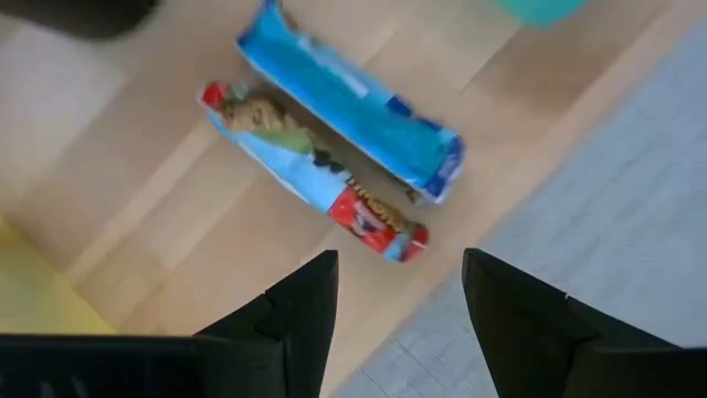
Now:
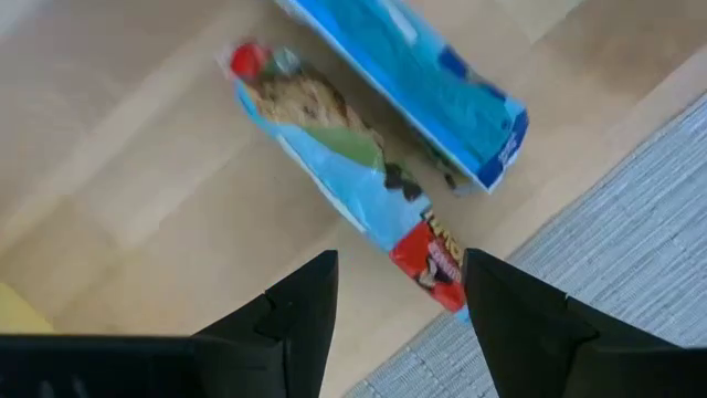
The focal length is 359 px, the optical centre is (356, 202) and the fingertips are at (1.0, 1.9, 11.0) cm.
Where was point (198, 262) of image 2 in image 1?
[224, 274]
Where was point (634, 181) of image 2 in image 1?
[565, 185]
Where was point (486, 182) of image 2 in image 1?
[434, 193]
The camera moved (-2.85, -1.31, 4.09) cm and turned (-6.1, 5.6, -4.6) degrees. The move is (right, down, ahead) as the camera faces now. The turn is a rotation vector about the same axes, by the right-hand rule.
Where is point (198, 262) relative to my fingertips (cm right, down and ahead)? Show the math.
Match in image 1: (224, 274)
Lens distortion: small
Corrected for the turn = (224, 274) rotated by (6.1, -5.6, 4.6) degrees = (181, 225)
Shift in y = 225 − 262 = -37 px
Pixels from centre = 225 − 202 = 23 px
Depth = (focal length × move down − pixels from centre × move ahead) ÷ shift = (359 × (-1.31) − 23 × 4.09) ÷ (-37) = (-470.29 − 94.07) ÷ (-37) = -564.36 ÷ (-37) = 15.3 cm
Right of the camera = (x − centre x) × depth ÷ focal length = (198 − 356) × 15.3 ÷ 359 = -6.7 cm
Down from the camera = (y − centre y) × depth ÷ focal length = (262 − 202) × 15.3 ÷ 359 = 2.6 cm
From the fingertips = (right, down, depth) − fingertips = (-6.7, 2.6, 15.3) − (1.0, 1.9, 11.0) = (-7.7, 0.7, 4.3) cm
Would closing now pinch that exact spot? no
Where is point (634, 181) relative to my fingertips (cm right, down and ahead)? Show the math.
Match in image 1: (565, 185)
Lens distortion: small
Corrected for the turn = (565, 185) rotated by (6.1, -5.6, 4.6) degrees = (524, 163)
Shift in x = 524 − 634 = -110 px
Pixels from centre = 524 − 356 = 168 px
Depth = (focal length × move right − pixels from centre × move ahead) ÷ shift = (359 × (-2.85) − 168 × 4.09) ÷ (-110) = (-1023.15 − 687.12) ÷ (-110) = -1710.27 ÷ (-110) = 15.5 cm
Right of the camera ≈ 12.2 cm
Down from the camera ≈ -0.9 cm
From the fingertips = (right, down, depth) − fingertips = (12.2, -0.9, 15.5) − (1.0, 1.9, 11.0) = (11.2, -2.8, 4.5) cm
Would closing now pinch that exact spot? no
